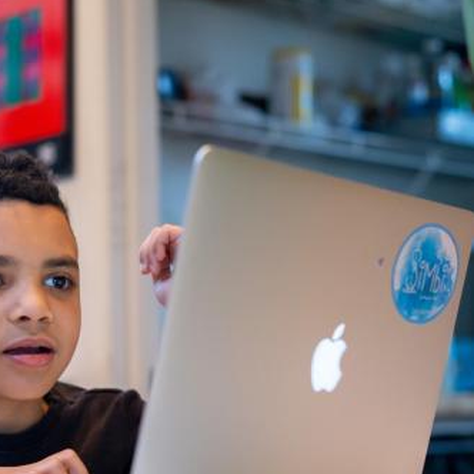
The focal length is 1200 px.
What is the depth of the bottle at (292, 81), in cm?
341.0
